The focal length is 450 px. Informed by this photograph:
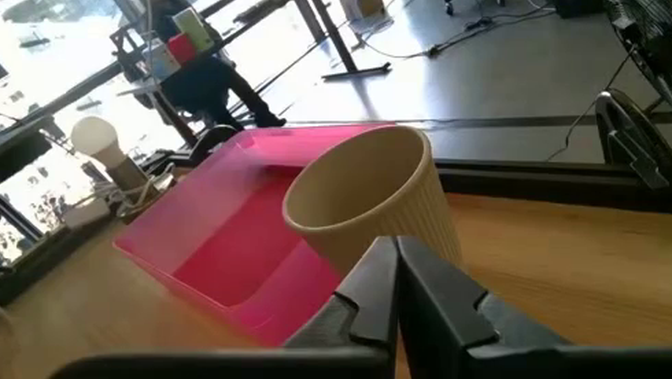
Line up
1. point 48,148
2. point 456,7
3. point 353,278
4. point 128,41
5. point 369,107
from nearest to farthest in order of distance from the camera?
point 353,278 < point 48,148 < point 369,107 < point 128,41 < point 456,7

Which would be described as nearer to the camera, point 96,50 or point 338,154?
point 338,154

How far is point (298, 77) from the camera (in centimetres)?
395.0

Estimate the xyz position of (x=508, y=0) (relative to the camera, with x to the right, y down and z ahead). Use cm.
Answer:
(128.0, -140.1, 318.0)

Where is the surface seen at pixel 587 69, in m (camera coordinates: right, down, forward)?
(1.177, -0.561, 1.987)

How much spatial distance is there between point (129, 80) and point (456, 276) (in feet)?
11.385

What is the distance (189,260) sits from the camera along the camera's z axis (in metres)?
0.479

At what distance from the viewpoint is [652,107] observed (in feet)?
5.116

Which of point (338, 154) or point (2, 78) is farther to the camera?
point (2, 78)

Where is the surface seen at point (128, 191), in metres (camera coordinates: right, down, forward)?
(-0.296, 0.002, 0.650)

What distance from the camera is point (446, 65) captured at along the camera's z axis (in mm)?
2792

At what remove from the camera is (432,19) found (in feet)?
11.854

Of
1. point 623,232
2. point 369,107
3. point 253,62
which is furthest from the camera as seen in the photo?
point 253,62

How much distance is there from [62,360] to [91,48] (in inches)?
135.60

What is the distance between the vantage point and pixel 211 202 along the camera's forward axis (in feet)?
1.641

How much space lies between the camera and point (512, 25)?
2.778 metres

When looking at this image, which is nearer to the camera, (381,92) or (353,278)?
(353,278)

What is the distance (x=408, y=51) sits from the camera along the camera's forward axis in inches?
128.64

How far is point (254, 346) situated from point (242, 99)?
9.951 feet

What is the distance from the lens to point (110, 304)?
1.607ft

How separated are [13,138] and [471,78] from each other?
2.144 metres

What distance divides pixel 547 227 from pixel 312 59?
4033 millimetres

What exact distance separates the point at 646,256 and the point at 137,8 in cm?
386.6
